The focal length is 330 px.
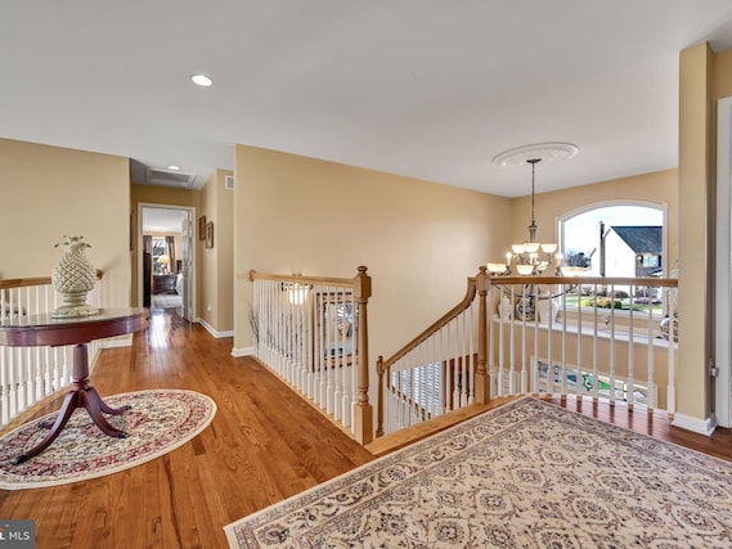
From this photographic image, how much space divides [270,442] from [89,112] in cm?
340

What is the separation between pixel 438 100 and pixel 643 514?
3051 millimetres

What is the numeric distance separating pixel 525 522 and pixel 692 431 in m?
1.63

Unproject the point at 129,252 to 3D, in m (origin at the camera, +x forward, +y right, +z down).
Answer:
(4.39, -3.18, -0.29)

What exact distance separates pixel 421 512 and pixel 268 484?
2.50 feet

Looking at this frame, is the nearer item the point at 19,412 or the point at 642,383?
the point at 19,412

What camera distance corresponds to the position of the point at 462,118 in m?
3.36

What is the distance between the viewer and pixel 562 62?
8.02ft

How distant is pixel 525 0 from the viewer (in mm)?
1878

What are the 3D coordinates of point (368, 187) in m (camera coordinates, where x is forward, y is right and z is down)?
(5.14, 0.03, -1.35)

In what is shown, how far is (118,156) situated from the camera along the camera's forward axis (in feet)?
14.1

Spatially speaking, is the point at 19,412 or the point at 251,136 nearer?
the point at 19,412

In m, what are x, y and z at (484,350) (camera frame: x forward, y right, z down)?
(2.66, 0.93, 0.60)

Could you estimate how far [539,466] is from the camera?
1.83 m

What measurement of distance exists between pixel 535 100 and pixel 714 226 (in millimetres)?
1635

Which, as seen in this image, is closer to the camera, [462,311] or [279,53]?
[279,53]

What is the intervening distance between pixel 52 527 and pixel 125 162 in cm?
435

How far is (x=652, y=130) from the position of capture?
3.67 metres

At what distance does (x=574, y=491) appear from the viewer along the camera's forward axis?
162cm

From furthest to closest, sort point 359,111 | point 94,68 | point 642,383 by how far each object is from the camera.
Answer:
point 642,383
point 359,111
point 94,68

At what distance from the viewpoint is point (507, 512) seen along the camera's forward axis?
149 cm

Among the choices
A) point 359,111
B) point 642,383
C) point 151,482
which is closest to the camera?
point 151,482

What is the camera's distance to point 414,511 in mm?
1482
